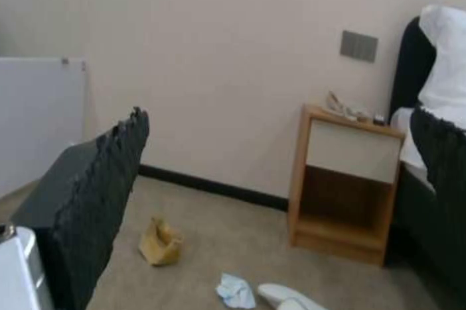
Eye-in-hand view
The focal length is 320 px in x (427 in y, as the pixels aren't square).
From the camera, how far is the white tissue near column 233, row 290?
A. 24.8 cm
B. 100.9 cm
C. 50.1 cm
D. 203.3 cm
B

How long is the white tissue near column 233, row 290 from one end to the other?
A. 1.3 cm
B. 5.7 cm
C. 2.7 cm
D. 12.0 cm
D

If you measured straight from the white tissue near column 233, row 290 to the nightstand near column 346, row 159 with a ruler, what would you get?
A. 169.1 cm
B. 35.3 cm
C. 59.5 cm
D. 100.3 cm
C

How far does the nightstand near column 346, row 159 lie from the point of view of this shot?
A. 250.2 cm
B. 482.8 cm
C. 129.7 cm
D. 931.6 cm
C

